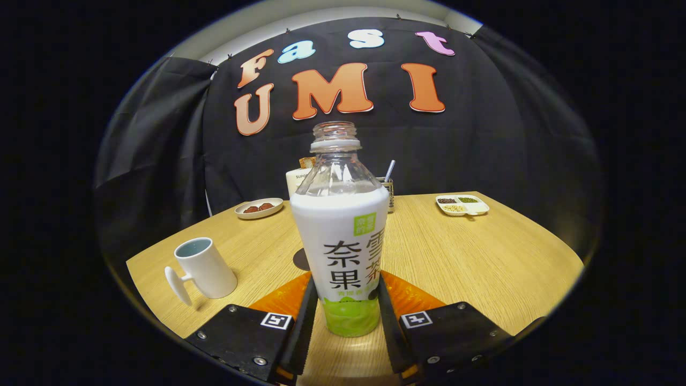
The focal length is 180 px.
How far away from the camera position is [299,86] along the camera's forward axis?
0.562m

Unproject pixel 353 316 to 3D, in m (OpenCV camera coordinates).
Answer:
(0.005, 0.101, 0.105)

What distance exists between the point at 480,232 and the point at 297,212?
14.74 inches

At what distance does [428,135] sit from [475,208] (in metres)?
0.340

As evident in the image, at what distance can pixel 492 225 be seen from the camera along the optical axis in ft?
0.983

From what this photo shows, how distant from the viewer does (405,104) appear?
1.706ft

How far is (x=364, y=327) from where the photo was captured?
0.360 feet

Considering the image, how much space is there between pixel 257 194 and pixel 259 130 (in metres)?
0.354

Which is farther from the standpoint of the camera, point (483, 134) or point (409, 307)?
point (483, 134)

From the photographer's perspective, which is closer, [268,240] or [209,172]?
[268,240]

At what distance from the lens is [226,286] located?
18.3 centimetres

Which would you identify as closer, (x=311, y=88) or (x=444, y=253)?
(x=444, y=253)

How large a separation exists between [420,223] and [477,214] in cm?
17.0

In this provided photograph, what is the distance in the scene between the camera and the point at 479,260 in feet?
0.691

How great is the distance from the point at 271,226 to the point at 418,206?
1.347 ft

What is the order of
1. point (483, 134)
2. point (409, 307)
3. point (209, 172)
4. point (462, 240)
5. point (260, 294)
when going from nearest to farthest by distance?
1. point (409, 307)
2. point (260, 294)
3. point (462, 240)
4. point (483, 134)
5. point (209, 172)

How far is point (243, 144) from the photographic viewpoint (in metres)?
0.711

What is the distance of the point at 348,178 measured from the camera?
0.287ft

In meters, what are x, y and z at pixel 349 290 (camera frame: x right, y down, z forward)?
(0.002, 0.067, 0.099)

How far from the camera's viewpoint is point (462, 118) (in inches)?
19.40

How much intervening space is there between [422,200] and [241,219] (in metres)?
0.587

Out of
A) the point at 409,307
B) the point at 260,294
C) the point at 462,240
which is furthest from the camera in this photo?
the point at 462,240

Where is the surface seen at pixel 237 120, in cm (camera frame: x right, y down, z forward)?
(-55.4, -46.0, 67.7)
